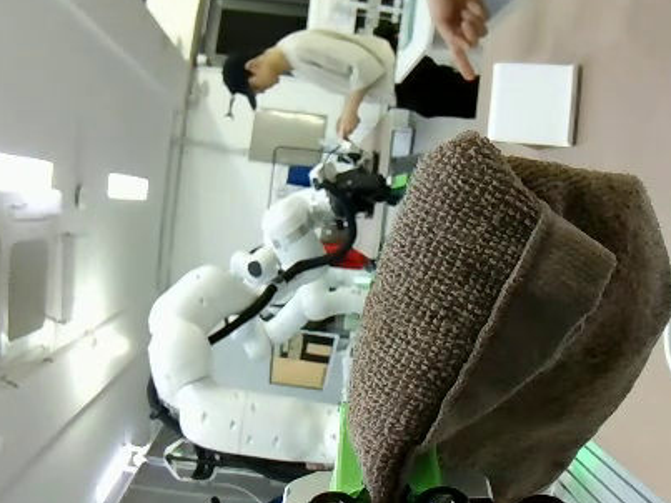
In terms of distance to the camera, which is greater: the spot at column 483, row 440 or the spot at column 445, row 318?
The spot at column 483, row 440.
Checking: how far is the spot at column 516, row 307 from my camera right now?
0.107 metres.
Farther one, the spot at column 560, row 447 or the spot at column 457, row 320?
The spot at column 560, row 447.
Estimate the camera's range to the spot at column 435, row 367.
0.107 metres.
